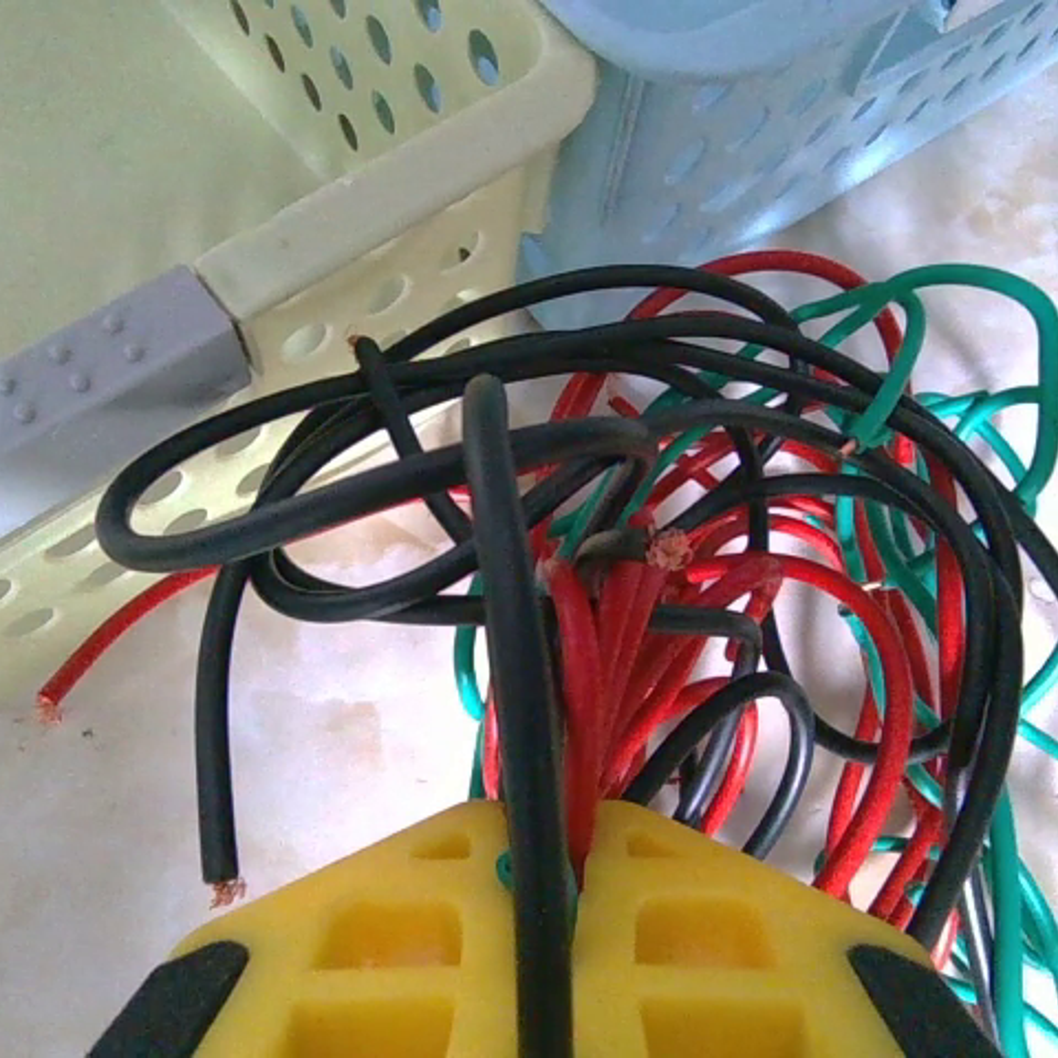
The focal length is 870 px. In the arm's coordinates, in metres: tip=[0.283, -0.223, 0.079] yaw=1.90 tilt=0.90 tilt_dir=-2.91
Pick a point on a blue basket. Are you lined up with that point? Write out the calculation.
Blue basket: at (739, 111)
Going straight down, the gripper lands at: (544, 852)
Gap right in the image ~ 0.032 m
Gap up in the image ~ 0.117 m
Image right, in the arm's axes = (cos(yaw), sin(yaw)) = (cos(1.90), sin(1.90)) = (-0.323, 0.946)
Image up, in the arm's axes = (-sin(yaw), cos(yaw)) = (-0.946, -0.323)
Move = gap right * image right + gap up * image up = 0.032 * (-0.323, 0.946) + 0.117 * (-0.946, -0.323) = (-0.121, -0.008) m
Goal = tip + move = (0.283, -0.223) + (-0.121, -0.008) = (0.162, -0.231) m
Length of the move = sqrt((-0.121)**2 + (-0.008)**2) = 0.121 m
Lined up (within 0.02 m)? 0.121 >= 0.02, so no
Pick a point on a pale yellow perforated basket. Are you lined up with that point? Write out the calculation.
Pale yellow perforated basket: at (9, 208)
Going straight down, the gripper lands at: (544, 852)
Gap right in the image ~ -0.116 m
Gap up in the image ~ 0.142 m
Image right, in the arm's axes = (cos(yaw), sin(yaw)) = (cos(1.90), sin(1.90)) = (-0.323, 0.946)
Image up, in the arm's axes = (-sin(yaw), cos(yaw)) = (-0.946, -0.323)
Move = gap right * image right + gap up * image up = -0.116 * (-0.323, 0.946) + 0.142 * (-0.946, -0.323) = (-0.097, -0.156) m
Goal = tip + move = (0.283, -0.223) + (-0.097, -0.156) = (0.186, -0.379) m
Length of the move = sqrt((-0.097)**2 + (-0.156)**2) = 0.184 m
Lined up (within 0.02 m)? 0.184 >= 0.02, so no
